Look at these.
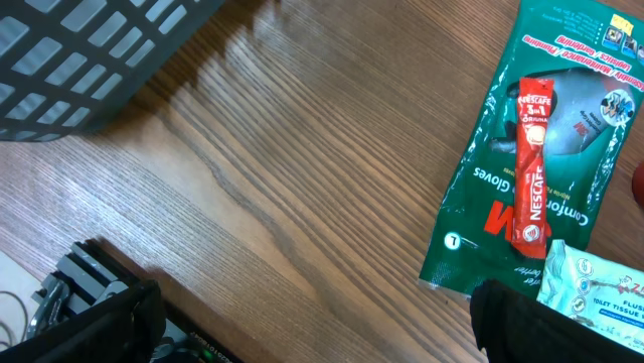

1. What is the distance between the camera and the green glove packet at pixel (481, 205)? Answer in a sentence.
The green glove packet at pixel (481, 205) is at a depth of 28.3 centimetres.
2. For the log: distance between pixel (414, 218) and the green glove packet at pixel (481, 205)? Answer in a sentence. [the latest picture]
Between pixel (414, 218) and the green glove packet at pixel (481, 205), the distance is 5.8 centimetres.
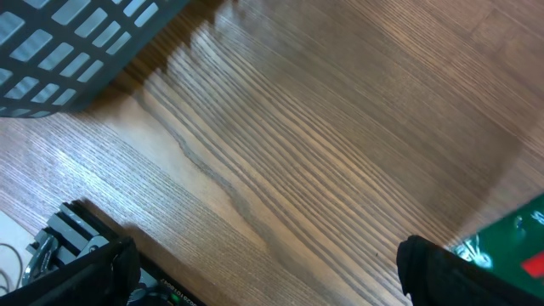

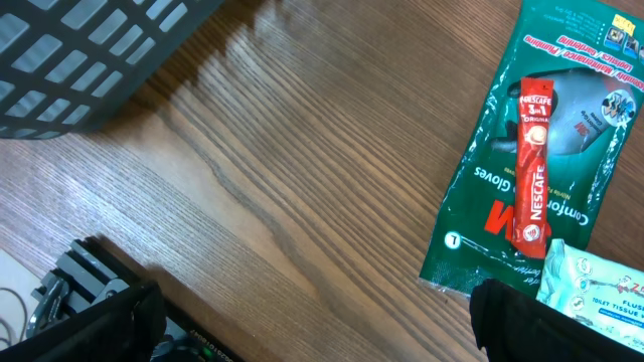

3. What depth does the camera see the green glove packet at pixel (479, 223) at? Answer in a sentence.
The distance between the lens and the green glove packet at pixel (479, 223) is 28.2 centimetres.
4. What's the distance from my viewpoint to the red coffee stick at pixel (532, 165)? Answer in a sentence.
From the viewpoint of this photo, the red coffee stick at pixel (532, 165) is 27.7 centimetres away.
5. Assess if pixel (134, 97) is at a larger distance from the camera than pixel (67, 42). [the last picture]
Yes
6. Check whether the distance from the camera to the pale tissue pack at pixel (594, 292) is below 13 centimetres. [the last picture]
No
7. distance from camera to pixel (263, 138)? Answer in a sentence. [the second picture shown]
The estimated depth of pixel (263, 138) from the camera is 30.1 centimetres.
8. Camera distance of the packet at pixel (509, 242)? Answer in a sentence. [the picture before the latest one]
The camera sees the packet at pixel (509, 242) at a depth of 29.3 centimetres.
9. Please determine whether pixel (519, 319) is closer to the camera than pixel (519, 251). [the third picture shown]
Yes
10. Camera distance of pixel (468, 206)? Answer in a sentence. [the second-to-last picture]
Pixel (468, 206) lies at roughly 29.9 centimetres from the camera.
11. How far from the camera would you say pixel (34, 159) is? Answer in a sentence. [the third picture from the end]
Judging by eye, pixel (34, 159) is 29.9 centimetres from the camera.
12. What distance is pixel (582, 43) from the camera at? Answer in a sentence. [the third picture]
Pixel (582, 43) is at a depth of 28.7 centimetres.
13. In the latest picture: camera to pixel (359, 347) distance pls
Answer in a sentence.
Along the camera's viewing axis, pixel (359, 347) is 29.4 centimetres out.
